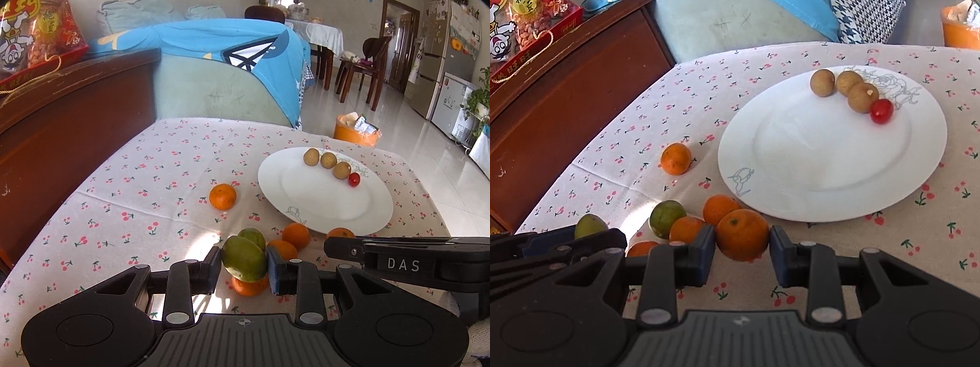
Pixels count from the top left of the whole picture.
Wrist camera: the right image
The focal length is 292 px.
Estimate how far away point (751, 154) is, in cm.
25.9
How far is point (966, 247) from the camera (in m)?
0.132
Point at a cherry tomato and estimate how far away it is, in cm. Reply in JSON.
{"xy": [881, 110], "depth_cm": 22.2}
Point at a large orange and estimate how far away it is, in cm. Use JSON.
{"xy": [741, 233], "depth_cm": 13.1}
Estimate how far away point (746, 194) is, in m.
0.216
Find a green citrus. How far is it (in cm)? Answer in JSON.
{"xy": [667, 218], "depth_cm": 21.8}
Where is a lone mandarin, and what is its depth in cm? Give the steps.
Location: (676, 159)
Edge pixels: (668, 173), (685, 144)
Size in pixels = sqrt((685 - 668)**2 + (173 - 144)**2) = 34 px
Physical size ~ 3.4 cm
Distance from the camera = focal length * physical size / size in pixels = 292 * 3.4 / 34 = 29.2 cm
